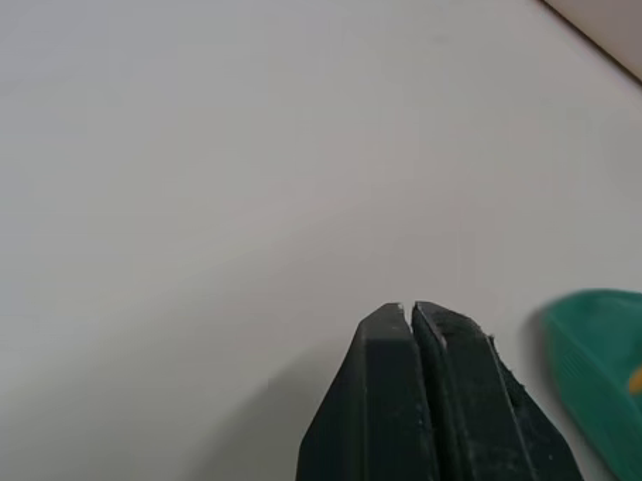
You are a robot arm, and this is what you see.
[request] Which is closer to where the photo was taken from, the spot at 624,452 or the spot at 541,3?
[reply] The spot at 624,452.
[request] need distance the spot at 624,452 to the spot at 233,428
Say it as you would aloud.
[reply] Nine centimetres.
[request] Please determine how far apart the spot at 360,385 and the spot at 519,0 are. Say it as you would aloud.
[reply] Thirty-two centimetres.
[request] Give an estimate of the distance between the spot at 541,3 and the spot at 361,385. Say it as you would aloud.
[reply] Thirty-three centimetres.
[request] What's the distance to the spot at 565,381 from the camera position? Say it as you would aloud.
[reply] Thirteen centimetres.
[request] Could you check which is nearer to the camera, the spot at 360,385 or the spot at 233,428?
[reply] The spot at 360,385.
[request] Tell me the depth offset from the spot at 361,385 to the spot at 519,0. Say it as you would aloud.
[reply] Twenty-five centimetres.
